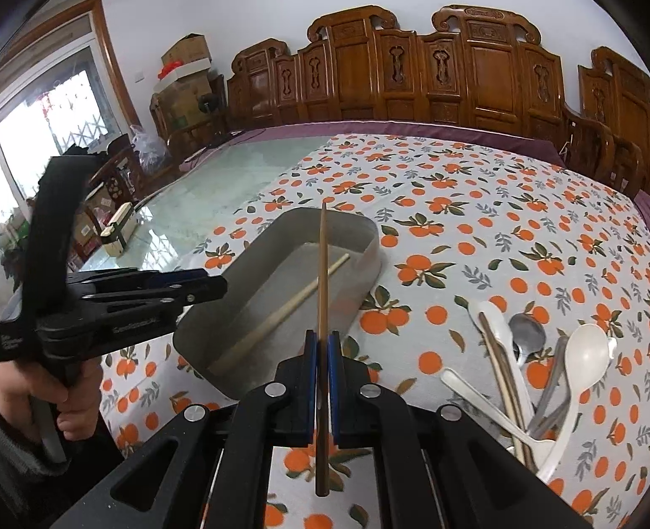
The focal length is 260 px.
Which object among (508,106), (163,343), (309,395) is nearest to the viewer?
(309,395)

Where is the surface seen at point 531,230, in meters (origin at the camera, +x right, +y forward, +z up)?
(0.280, 0.267, 0.049)

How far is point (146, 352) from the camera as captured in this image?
25.6cm

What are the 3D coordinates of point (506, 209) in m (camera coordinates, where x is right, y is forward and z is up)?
(0.267, 0.308, 0.084)

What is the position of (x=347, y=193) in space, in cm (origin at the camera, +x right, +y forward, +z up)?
(3.7, 41.3, 11.7)

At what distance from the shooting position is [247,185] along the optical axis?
544 millimetres

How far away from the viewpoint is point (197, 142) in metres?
1.551

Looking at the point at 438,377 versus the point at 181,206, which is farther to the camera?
the point at 181,206

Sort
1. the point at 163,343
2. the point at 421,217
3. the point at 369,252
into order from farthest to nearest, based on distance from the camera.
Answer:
the point at 421,217, the point at 163,343, the point at 369,252

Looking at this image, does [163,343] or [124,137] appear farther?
[124,137]

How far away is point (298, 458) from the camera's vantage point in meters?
0.155

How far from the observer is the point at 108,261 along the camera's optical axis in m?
0.484

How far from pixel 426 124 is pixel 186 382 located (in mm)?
1220

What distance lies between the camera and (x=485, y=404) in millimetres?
151

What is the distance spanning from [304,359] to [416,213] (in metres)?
0.298

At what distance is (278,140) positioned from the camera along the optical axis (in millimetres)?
775

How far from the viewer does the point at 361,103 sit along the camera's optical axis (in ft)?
3.790

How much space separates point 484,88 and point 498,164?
0.775 m

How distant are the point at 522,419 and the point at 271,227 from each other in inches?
12.34

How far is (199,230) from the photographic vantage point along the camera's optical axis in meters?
0.450

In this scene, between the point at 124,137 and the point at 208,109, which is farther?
the point at 208,109

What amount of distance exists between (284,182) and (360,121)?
2.912ft

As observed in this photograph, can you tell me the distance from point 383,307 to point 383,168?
317 millimetres
